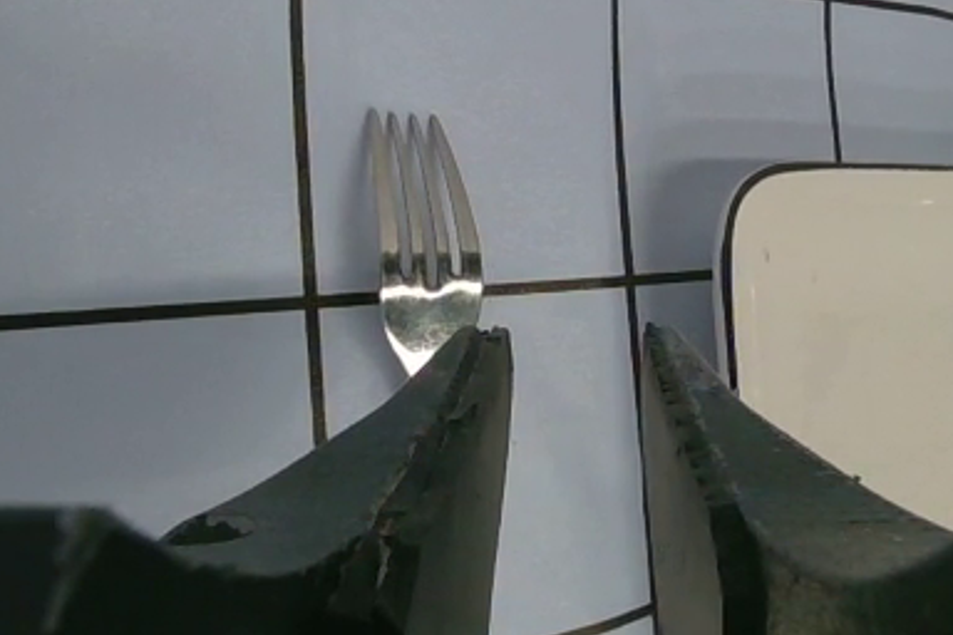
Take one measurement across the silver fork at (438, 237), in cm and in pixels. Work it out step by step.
Real span: about 2.2 cm
Endpoints: (381, 242), (477, 235)
Span in the image = sqrt((477 - 381)^2 + (242 - 235)^2) = 96 px
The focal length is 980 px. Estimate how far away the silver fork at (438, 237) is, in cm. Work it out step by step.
Distance from the camera = focal length * real span / span in the image = 980 * 2.2 / 96 = 22.5 cm
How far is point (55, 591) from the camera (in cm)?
3.2
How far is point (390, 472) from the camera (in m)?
0.088
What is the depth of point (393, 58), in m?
0.217
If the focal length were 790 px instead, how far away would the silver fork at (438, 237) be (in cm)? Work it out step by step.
Distance from the camera = focal length * real span / span in the image = 790 * 2.2 / 96 = 18.1 cm
